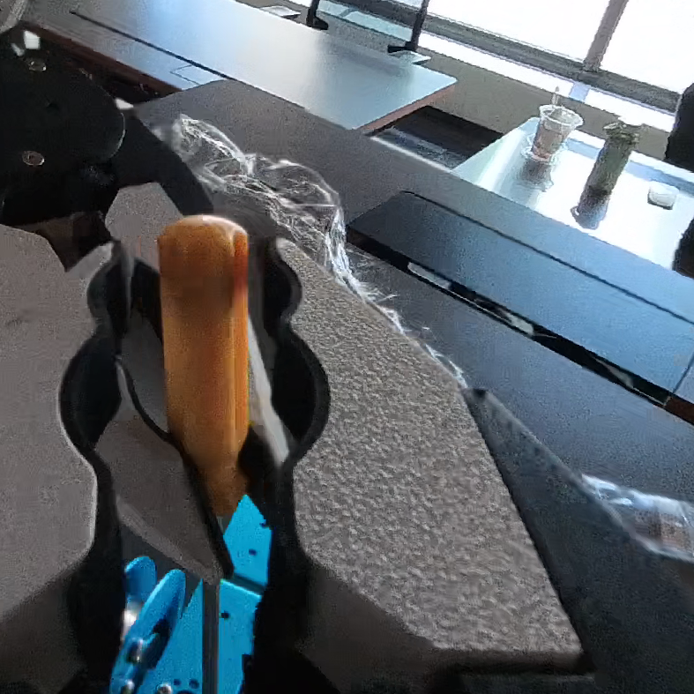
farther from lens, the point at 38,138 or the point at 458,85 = the point at 458,85
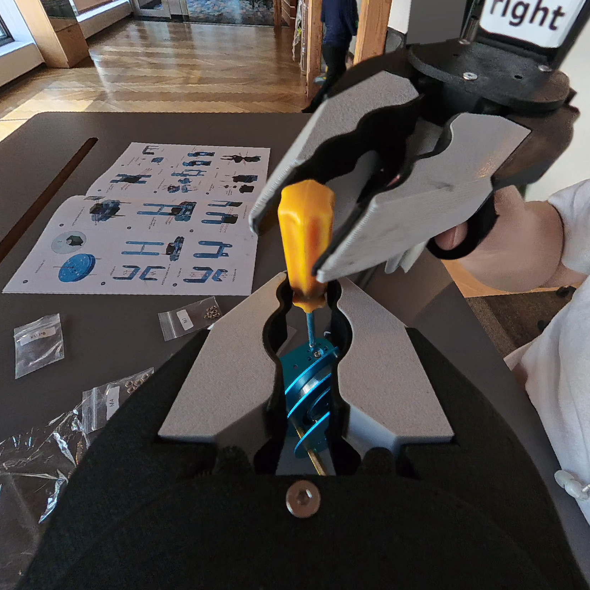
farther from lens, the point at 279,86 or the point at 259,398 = the point at 279,86
